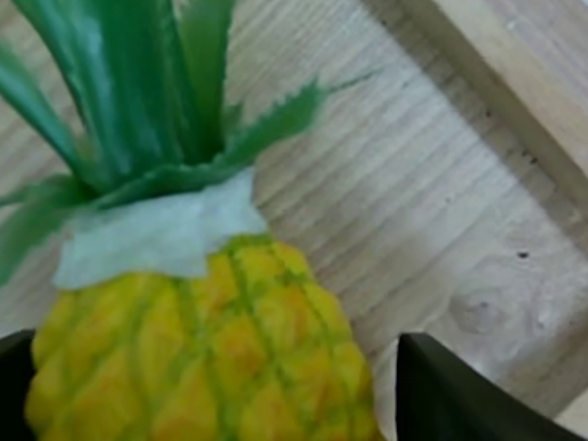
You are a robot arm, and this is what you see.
Out of the wooden tray @ (448, 202) and the point at (309, 330), which is closer in? Reply in plain English. Answer: That's the point at (309, 330).
What is the distance between the pineapple @ (201, 427) and the wooden tray @ (448, 202), measured point to point (cm)? A rough figure will do. Reply in plain English. Answer: My estimate is 8 centimetres.
What's the depth of the pineapple @ (201, 427) in this frame (cm)? A rough figure will do. Reply in plain English. Answer: Maybe 8 centimetres.
Estimate how far the point at (309, 330) lies from the point at (214, 121) in the physical scene. (in cm) A rough figure will do. Reply in plain English. Answer: It comes to 3 centimetres.
